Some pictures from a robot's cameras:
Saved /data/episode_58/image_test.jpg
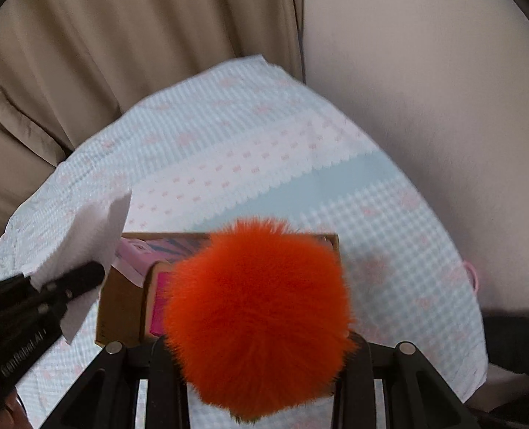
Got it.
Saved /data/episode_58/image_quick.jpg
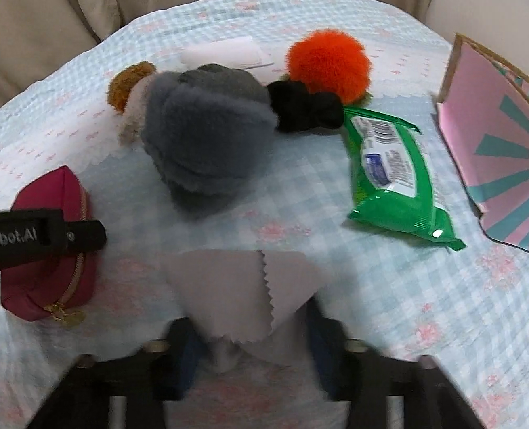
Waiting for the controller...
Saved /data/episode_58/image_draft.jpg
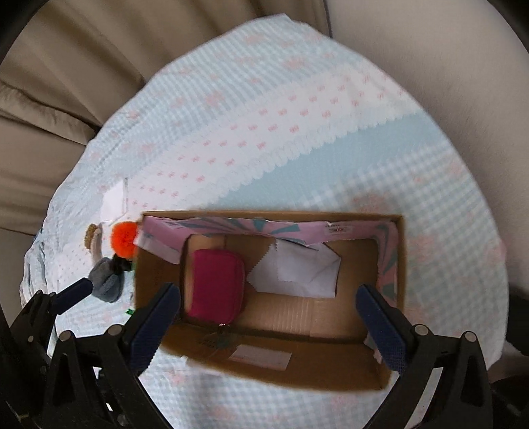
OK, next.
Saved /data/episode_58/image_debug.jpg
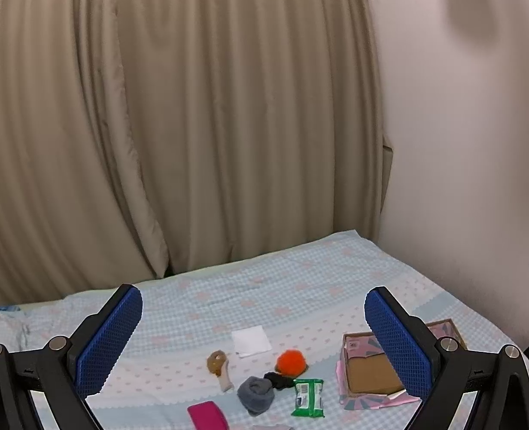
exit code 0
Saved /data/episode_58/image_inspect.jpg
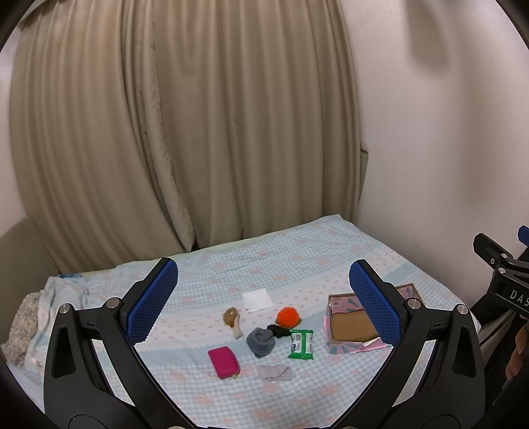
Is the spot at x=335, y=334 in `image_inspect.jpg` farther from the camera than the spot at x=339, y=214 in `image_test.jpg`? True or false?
true

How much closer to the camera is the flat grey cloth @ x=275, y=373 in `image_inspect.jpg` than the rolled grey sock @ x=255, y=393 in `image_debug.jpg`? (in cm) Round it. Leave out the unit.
8

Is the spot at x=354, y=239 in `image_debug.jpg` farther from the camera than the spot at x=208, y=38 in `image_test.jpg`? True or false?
true

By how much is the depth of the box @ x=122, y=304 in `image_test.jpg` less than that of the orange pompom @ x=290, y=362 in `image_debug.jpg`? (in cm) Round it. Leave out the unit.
33

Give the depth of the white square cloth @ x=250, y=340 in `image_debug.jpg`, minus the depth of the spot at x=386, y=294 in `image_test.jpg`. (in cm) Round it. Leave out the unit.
44

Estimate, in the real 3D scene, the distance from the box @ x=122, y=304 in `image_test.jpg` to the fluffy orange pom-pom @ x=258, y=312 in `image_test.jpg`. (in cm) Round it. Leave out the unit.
32

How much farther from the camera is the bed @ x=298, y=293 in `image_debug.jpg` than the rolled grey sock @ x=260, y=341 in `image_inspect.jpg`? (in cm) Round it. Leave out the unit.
41

